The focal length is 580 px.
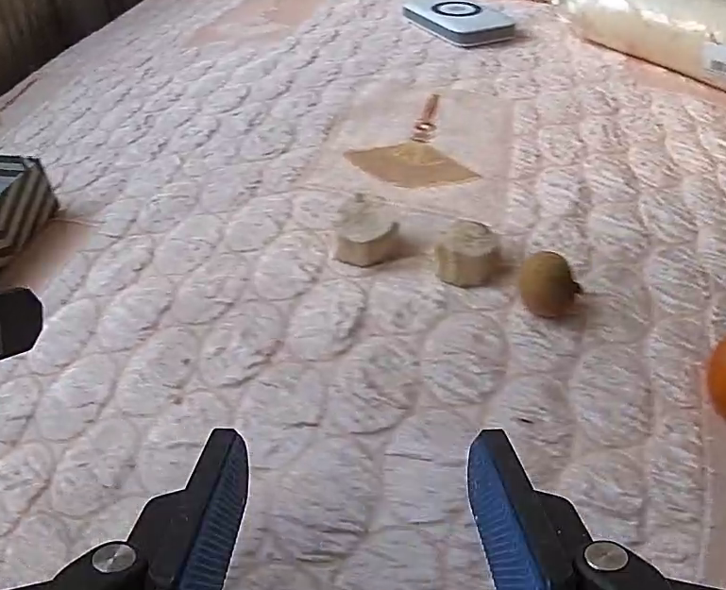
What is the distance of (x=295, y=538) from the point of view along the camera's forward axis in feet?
0.55

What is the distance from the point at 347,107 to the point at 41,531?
29.6 centimetres

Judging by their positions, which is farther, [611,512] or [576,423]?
[576,423]

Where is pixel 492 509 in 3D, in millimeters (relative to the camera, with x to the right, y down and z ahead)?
(24, 40, 102)

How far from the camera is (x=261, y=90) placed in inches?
15.16

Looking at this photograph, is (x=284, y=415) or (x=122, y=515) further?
(x=284, y=415)

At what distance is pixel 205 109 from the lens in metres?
0.37

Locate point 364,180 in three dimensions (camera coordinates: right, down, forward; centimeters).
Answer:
(0.1, -5.9, 29.9)

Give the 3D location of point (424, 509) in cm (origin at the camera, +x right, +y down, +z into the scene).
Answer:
(1.9, 6.7, 17.2)

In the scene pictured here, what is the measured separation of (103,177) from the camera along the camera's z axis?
1.081 ft

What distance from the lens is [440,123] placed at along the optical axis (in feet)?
1.10

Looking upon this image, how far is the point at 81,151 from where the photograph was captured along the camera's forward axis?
354mm

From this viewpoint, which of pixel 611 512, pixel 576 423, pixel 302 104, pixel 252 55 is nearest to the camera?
pixel 611 512

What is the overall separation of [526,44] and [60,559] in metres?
0.45

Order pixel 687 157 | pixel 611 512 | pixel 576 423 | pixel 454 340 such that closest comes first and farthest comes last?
pixel 611 512, pixel 576 423, pixel 454 340, pixel 687 157

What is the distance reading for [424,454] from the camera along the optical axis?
186 mm

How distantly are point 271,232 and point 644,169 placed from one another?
0.674 feet

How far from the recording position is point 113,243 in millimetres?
279

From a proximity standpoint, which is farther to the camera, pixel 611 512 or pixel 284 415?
pixel 284 415

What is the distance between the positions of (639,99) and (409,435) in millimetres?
297

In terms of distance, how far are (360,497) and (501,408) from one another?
0.192 feet

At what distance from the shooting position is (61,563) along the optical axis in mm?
162

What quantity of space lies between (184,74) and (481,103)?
9.33 inches
